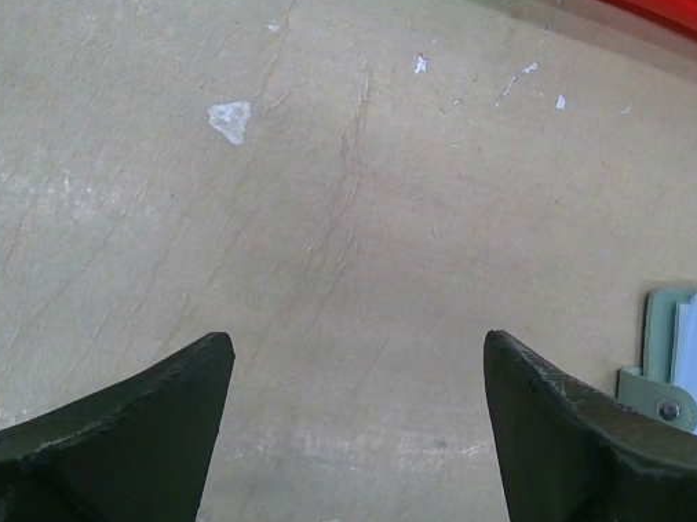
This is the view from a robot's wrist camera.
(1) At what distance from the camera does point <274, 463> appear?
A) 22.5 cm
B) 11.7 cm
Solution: A
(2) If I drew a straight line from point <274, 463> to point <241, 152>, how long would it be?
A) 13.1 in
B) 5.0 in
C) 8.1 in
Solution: B
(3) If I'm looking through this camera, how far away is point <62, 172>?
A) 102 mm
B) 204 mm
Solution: B
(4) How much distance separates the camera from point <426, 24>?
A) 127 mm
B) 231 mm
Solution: B
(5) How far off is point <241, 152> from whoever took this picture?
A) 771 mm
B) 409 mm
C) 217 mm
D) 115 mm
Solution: C
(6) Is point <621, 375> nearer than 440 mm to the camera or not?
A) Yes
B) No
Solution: A
